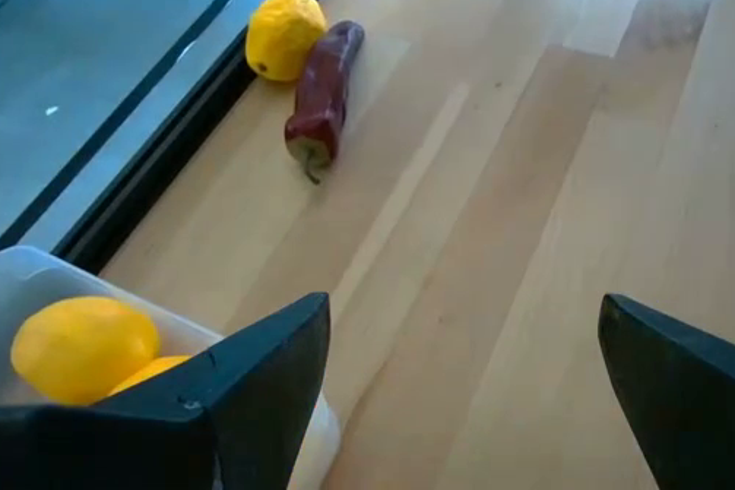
Of the dark red chili pepper and the brighter yellow fruit near (287, 28), the manipulator's fingertips sit nearer to the dark red chili pepper.
